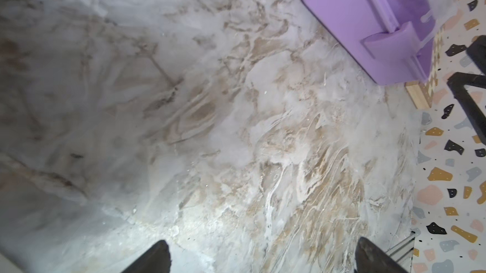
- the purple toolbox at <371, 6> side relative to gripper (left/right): Right.
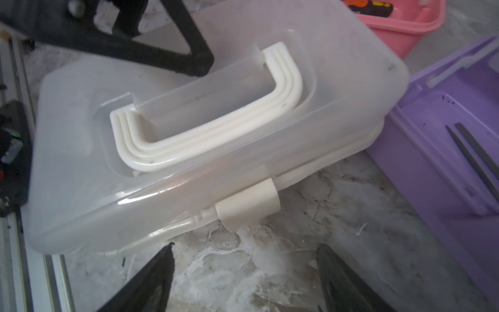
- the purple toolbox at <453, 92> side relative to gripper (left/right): Right.
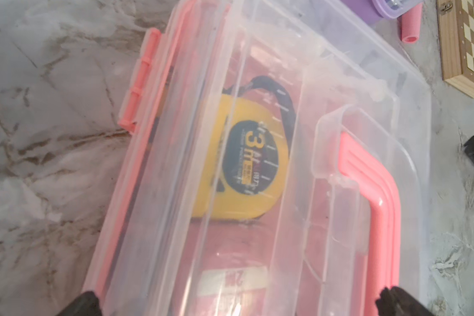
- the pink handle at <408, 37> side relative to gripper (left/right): Right.
